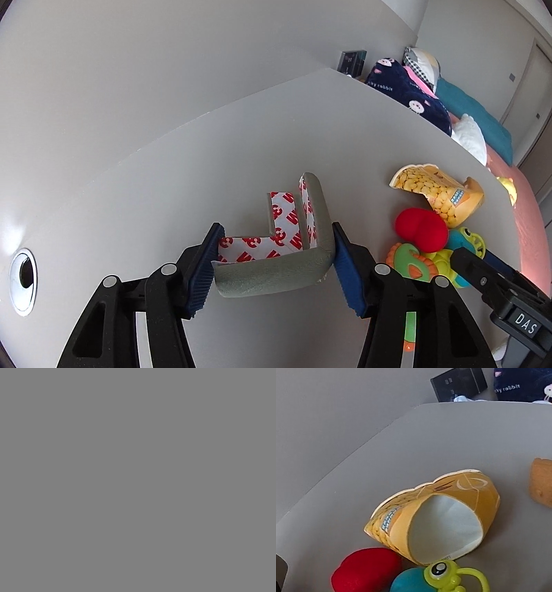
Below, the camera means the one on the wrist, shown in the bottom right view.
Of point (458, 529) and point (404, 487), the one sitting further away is point (404, 487).
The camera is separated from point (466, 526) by 124 mm.
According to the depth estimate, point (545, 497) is 137 mm from the camera.
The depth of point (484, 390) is 567 mm.
